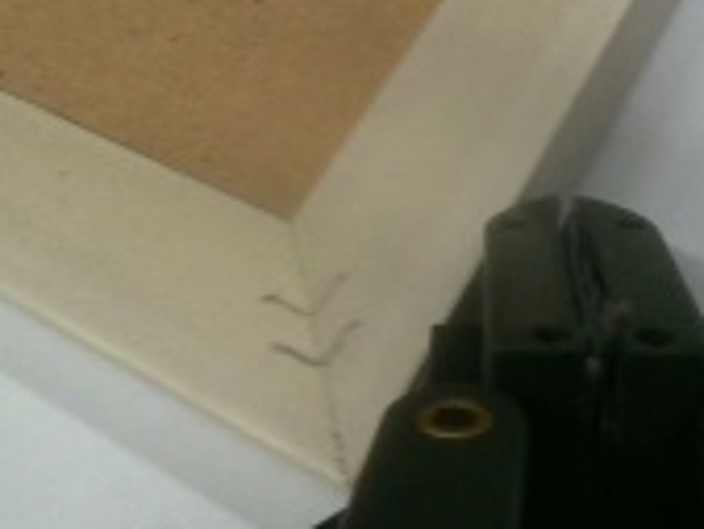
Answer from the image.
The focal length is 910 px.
[request] Where along the depth axis is pixel (131, 389), counting from the camera? Tell me briefly.
[reply] Approximately 10.7cm.
[request] Where along the depth axis is pixel (685, 35), counting from the camera? Tell me briefly.
[reply] Approximately 12.6cm.
[request] Where along the depth axis is pixel (414, 485), counting from the camera? Tell me briefly.
[reply] Approximately 6.4cm.
[request] Where along the depth axis is pixel (172, 481), counting from the camera? Tell me briefly.
[reply] Approximately 10.1cm.
[request] Where along the depth axis is pixel (614, 464), counting from the camera? Tell me briefly.
[reply] Approximately 7.4cm.
